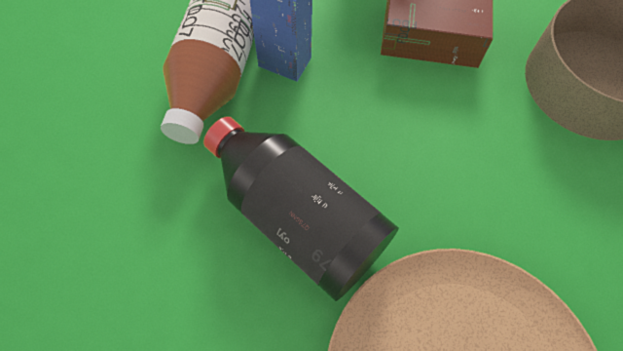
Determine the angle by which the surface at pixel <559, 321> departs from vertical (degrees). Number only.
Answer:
67
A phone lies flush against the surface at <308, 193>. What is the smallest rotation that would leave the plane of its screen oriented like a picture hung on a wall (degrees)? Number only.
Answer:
89
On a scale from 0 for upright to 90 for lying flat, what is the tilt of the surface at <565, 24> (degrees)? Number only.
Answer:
0
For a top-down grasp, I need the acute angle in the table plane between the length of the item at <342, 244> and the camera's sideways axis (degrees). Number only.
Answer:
43
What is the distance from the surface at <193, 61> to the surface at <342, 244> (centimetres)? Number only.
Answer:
18.3
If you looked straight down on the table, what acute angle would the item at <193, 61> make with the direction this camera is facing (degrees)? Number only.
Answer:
10
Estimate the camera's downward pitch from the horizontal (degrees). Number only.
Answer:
64
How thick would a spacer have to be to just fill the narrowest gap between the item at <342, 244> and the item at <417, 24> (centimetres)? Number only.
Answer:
13.8
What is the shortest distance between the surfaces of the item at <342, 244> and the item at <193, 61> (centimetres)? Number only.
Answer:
1.0
